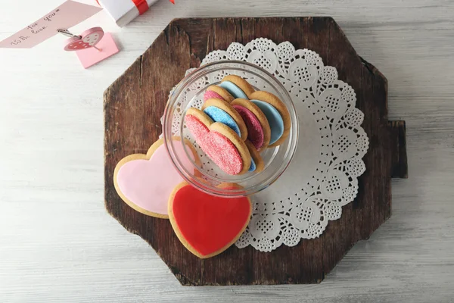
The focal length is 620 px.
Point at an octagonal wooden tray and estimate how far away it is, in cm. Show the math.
Pixel: (145, 129)
Opposite edges: (111, 85), (390, 206)
Apparent span = sqrt((390 - 111)^2 + (206 - 85)^2) = 304 px
Real span: about 28.1 cm
Depth = focal length * real span / apparent span = 620 * 28.1 / 304 = 57.3 cm
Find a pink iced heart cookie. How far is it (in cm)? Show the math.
Pixel: (151, 177)
Opposite edges: (125, 202), (188, 142)
Apparent span = sqrt((188 - 125)^2 + (202 - 142)^2) = 87 px
Real span: about 7.9 cm
Depth = focal length * real span / apparent span = 620 * 7.9 / 87 = 56.3 cm
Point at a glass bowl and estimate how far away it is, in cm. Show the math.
Pixel: (205, 167)
Opposite edges: (199, 68), (249, 194)
Apparent span = sqrt((249 - 199)^2 + (194 - 68)^2) = 136 px
Real span: about 11.7 cm
Depth = focal length * real span / apparent span = 620 * 11.7 / 136 = 53.3 cm
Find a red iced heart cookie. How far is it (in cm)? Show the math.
Pixel: (207, 220)
Opposite edges: (169, 210), (244, 229)
Apparent span = sqrt((244 - 169)^2 + (229 - 210)^2) = 77 px
Real span: about 7.0 cm
Depth = focal length * real span / apparent span = 620 * 7.0 / 77 = 56.4 cm
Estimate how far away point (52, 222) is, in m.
0.617
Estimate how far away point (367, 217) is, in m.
0.572
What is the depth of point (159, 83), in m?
0.572
